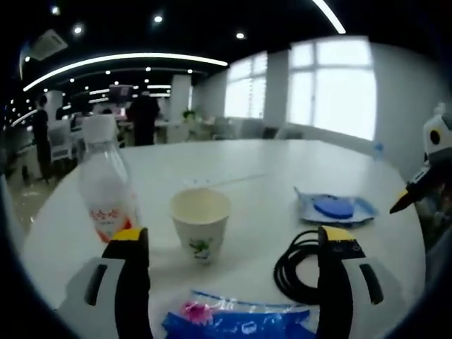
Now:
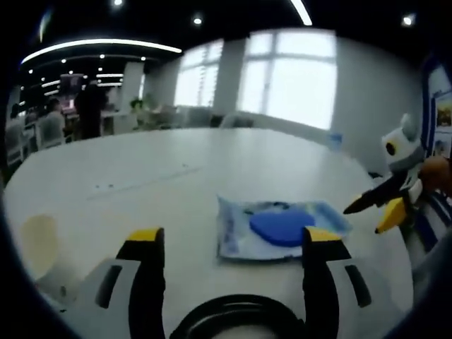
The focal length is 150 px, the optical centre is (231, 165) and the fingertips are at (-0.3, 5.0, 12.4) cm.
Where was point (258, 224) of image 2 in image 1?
[320, 205]
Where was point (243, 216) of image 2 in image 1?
[310, 201]
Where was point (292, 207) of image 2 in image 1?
[339, 199]
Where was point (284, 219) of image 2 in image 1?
[335, 204]
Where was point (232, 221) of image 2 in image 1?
[305, 203]
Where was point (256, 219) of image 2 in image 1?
[318, 203]
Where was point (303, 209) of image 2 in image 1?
[347, 200]
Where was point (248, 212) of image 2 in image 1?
[312, 199]
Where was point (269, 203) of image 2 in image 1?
[324, 195]
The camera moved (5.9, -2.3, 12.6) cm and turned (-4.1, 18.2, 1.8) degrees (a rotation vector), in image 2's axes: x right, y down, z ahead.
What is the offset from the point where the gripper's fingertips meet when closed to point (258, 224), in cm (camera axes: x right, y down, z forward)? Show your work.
In image 1: (320, 205)
Lens distortion: too large to triangulate
Estimated depth ≈ 19.6 cm
Right of the camera ≈ 3.8 cm
Down from the camera ≈ 8.2 cm
Offset = (right, down, depth) - fingertips = (3.8, 8.2, 19.6) - (-0.3, 5.0, 12.4) = (4.1, 3.2, 7.2) cm
Would closing now pinch that exact spot? no
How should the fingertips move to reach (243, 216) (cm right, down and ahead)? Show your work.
In image 1: (310, 201)
Lens distortion: too large to triangulate
Estimated depth ≈ 21.2 cm
Right of the camera ≈ 1.7 cm
Down from the camera ≈ 7.5 cm
Offset = (right, down, depth) - fingertips = (1.7, 7.5, 21.2) - (-0.3, 5.0, 12.4) = (2.0, 2.5, 8.8) cm
Would closing now pinch that exact spot? no
